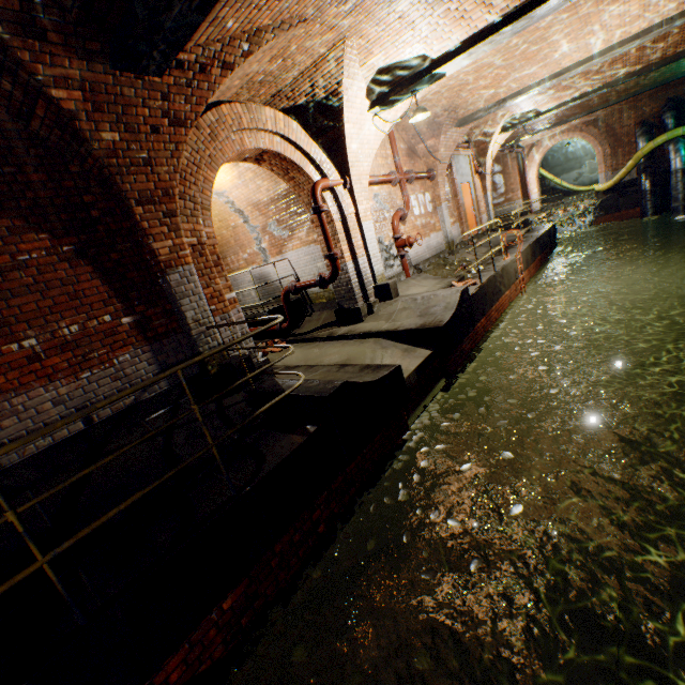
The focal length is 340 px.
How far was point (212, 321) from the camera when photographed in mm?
5309

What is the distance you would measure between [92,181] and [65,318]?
1797 millimetres

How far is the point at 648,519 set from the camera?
7.11m

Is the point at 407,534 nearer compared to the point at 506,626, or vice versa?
the point at 407,534

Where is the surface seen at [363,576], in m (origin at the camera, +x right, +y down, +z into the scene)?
(0.28, 3.10, 4.54)

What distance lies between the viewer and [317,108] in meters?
6.66

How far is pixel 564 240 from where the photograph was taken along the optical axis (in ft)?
68.2

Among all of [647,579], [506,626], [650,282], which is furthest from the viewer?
[650,282]

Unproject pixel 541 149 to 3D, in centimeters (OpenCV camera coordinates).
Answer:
(1237, -1204, 2134)

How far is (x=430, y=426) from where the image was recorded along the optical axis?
6.57 meters

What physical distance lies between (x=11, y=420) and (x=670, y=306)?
23.3 metres

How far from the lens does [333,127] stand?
7.05 m

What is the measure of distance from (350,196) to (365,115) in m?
1.64

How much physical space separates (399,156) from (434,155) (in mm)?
1553

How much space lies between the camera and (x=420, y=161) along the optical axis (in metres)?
11.3

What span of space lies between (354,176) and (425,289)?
11.0 feet

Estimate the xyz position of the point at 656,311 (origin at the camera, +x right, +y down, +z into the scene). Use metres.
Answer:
(15.06, -1.46, 16.42)

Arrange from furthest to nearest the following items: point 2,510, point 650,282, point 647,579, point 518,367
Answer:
point 650,282
point 518,367
point 647,579
point 2,510

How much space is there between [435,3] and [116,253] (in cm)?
568

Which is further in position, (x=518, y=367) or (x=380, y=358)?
(x=518, y=367)

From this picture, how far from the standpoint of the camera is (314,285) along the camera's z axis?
8211 millimetres

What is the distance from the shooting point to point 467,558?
260 inches

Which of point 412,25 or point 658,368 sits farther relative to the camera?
point 658,368
